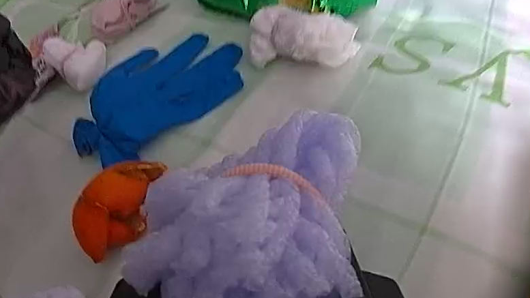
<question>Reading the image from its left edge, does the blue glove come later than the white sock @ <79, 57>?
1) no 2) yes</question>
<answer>2</answer>
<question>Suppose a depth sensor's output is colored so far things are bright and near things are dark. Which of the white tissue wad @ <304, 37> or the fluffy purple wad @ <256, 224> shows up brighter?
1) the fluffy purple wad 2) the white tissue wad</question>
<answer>2</answer>
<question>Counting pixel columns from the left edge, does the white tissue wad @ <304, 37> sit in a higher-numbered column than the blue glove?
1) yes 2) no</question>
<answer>1</answer>
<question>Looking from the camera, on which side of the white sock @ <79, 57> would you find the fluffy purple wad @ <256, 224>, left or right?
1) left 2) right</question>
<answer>2</answer>
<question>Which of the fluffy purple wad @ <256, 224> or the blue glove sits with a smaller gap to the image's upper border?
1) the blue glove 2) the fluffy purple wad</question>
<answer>1</answer>
